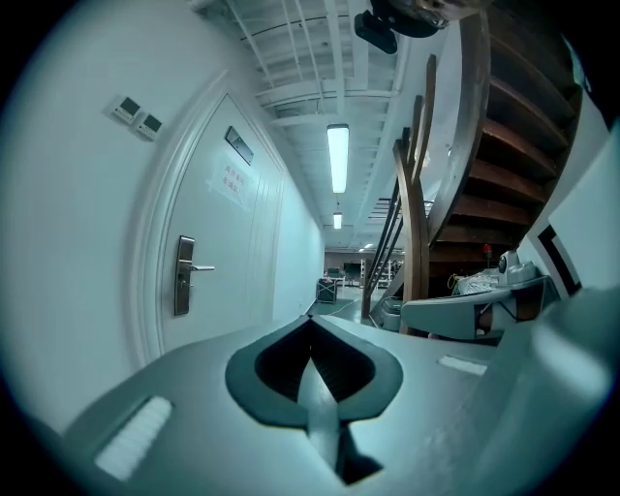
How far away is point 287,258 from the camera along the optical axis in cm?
165.1

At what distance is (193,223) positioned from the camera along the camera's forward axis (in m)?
0.533

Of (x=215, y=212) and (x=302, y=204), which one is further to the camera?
(x=302, y=204)

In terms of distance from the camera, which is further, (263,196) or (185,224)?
(263,196)

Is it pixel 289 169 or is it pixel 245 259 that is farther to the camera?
pixel 289 169

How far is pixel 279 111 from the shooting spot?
3.648ft

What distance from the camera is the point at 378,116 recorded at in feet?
3.508

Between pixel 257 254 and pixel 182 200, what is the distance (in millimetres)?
639

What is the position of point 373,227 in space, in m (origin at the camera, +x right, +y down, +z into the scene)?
(1.553, -0.454, 3.397)

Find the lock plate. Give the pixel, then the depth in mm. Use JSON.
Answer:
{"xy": [183, 275], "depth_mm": 484}

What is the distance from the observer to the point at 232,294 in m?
0.795

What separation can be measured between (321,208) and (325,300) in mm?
2291

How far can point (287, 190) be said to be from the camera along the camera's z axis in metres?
1.534

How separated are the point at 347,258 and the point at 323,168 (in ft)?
8.293

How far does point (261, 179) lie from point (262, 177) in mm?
20

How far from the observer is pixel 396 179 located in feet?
4.287

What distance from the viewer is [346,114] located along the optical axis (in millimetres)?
1114

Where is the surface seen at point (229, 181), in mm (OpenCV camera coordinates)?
(-447, -357, 719)
